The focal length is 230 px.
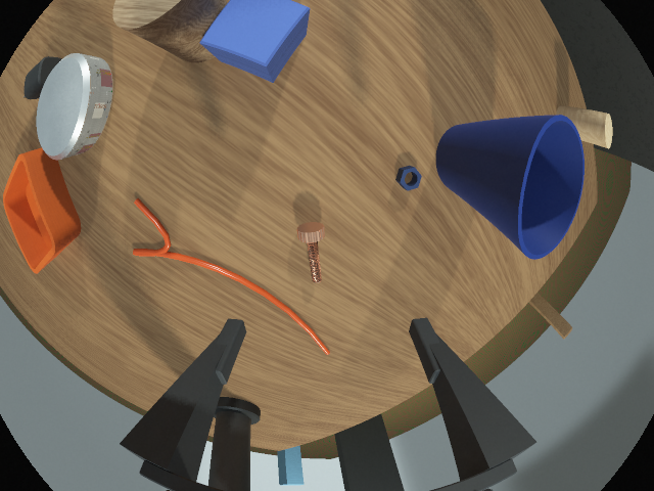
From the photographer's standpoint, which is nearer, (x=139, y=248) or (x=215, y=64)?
(x=215, y=64)

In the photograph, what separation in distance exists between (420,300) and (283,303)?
0.140 metres

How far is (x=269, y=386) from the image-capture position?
10.56 inches

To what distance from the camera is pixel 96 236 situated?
14.0cm

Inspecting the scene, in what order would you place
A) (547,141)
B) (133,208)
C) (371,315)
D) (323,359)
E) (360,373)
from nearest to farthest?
(547,141) → (133,208) → (371,315) → (323,359) → (360,373)

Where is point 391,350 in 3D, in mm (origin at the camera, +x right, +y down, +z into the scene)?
(82, 132, 260)

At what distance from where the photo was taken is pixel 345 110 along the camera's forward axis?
0.438ft

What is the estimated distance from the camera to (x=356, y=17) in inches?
3.93

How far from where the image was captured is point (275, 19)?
70mm

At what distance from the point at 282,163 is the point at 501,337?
9.604 feet

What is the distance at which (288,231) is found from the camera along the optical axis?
0.169 meters

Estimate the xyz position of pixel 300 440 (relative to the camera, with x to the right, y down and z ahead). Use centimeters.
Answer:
(-6.5, 48.7, 42.4)

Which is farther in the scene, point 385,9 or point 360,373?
point 360,373

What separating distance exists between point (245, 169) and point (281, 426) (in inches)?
18.48

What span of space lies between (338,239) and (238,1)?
17.4 cm

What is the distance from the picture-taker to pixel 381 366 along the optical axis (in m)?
0.276

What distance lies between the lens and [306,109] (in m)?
0.130
